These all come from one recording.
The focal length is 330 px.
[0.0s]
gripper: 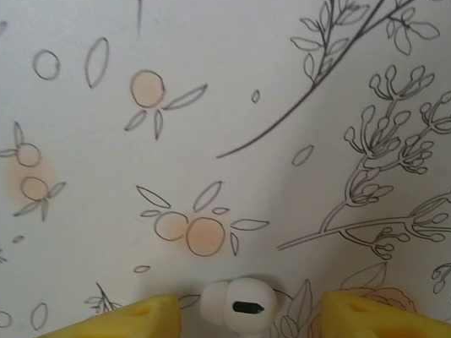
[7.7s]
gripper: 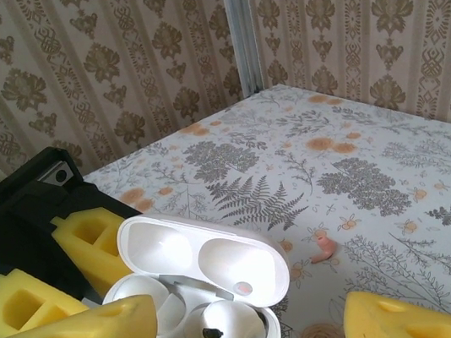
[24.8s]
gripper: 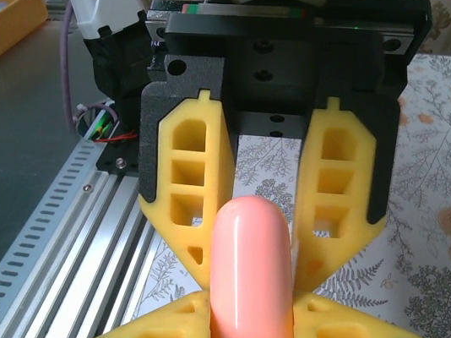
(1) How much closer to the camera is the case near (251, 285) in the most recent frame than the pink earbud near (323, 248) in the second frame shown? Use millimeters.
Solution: 260
